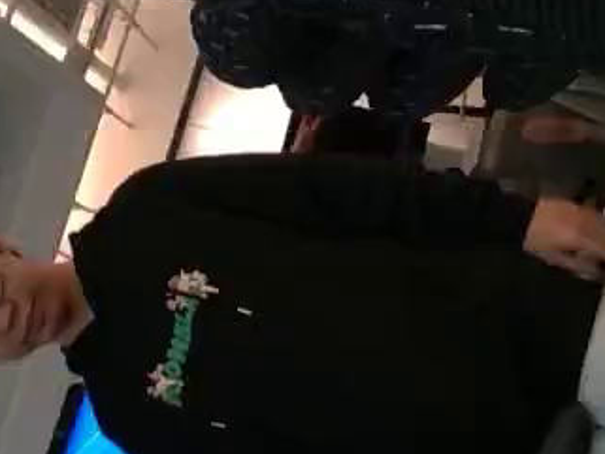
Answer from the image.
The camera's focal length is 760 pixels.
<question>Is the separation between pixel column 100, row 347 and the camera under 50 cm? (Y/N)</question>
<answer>N.</answer>
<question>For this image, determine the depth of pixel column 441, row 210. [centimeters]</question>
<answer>78.9 cm.</answer>
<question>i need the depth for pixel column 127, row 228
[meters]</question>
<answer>0.822 m.</answer>
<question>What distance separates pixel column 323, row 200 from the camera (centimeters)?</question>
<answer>80.3 cm.</answer>
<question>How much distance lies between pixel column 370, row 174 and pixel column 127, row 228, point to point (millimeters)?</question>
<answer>268 mm.</answer>
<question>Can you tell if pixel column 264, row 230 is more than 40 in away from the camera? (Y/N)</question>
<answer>N.</answer>
